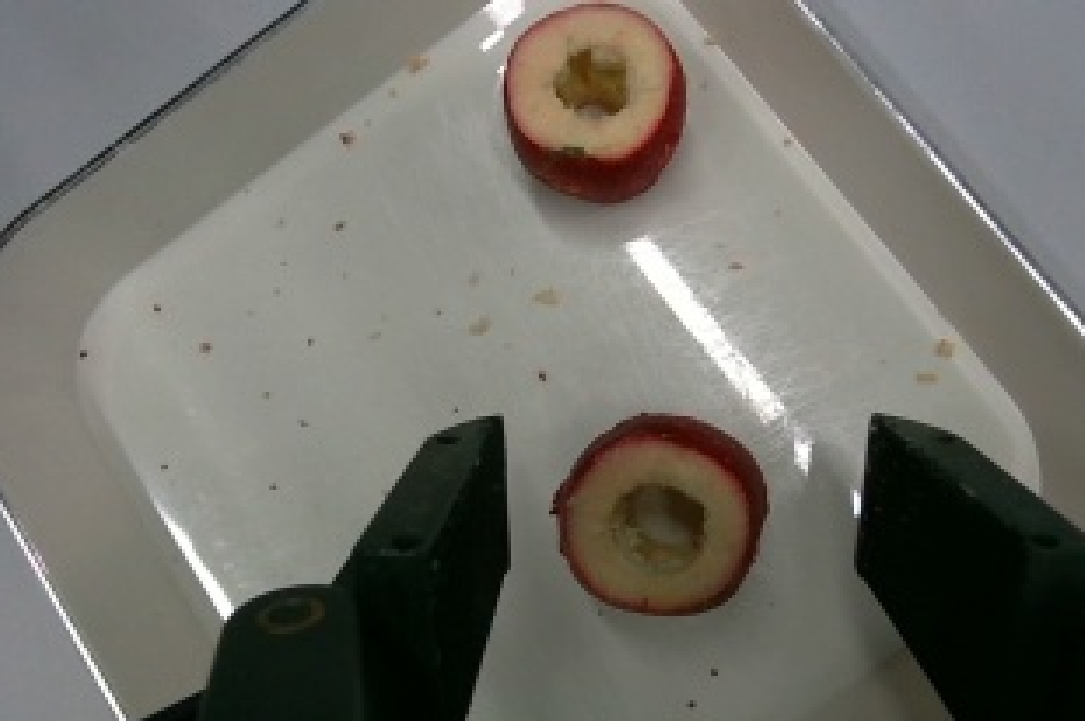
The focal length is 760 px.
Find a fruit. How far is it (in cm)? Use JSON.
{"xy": [596, 78], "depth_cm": 12.1}
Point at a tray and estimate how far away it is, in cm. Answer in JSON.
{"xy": [302, 285], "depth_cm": 13.7}
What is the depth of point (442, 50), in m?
0.140
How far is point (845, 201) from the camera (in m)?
0.129
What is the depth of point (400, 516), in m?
0.074
